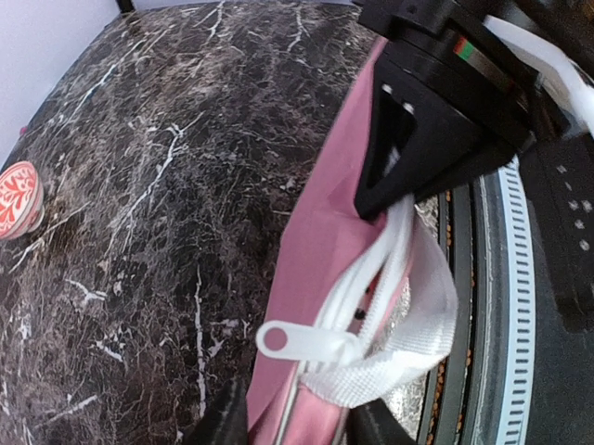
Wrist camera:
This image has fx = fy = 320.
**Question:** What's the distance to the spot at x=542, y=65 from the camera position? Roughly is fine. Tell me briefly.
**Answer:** Depth: 7 centimeters.

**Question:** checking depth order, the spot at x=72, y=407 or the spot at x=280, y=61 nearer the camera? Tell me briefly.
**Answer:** The spot at x=72, y=407 is closer to the camera.

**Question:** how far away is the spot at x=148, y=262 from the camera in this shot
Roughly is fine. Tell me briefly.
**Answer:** Estimated at 32 centimeters.

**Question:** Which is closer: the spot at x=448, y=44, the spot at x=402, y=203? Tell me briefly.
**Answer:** The spot at x=448, y=44, I think.

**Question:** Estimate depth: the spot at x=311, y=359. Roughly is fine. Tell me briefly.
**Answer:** Its depth is about 10 centimeters.

